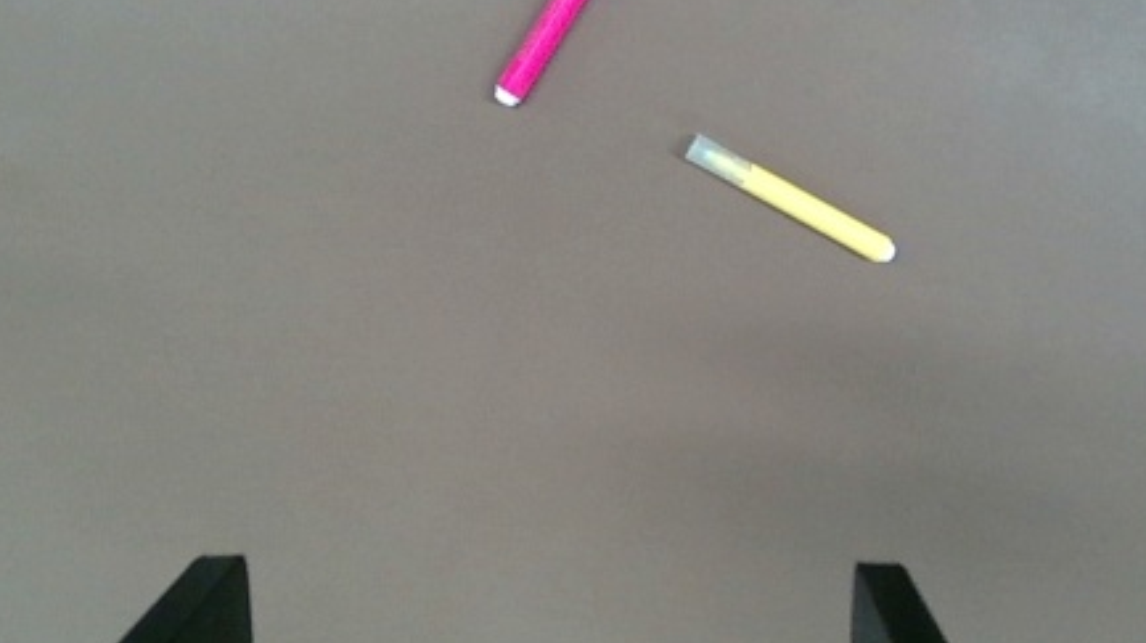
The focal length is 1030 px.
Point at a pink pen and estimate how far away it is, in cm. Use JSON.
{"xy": [522, 72], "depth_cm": 54.7}
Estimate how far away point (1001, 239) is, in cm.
59.8
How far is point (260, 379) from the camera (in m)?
0.58
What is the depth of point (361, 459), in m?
0.59
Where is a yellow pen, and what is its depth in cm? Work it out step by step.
Position in the image: (726, 165)
Opposite edges: (691, 145), (893, 256)
Apparent size = √((893 − 691)² + (256 − 145)²) = 230 px
True size ≈ 13.3 cm
Distance = focal length × true size ÷ apparent size = 1030 × 13.3 ÷ 230 = 59.6 cm
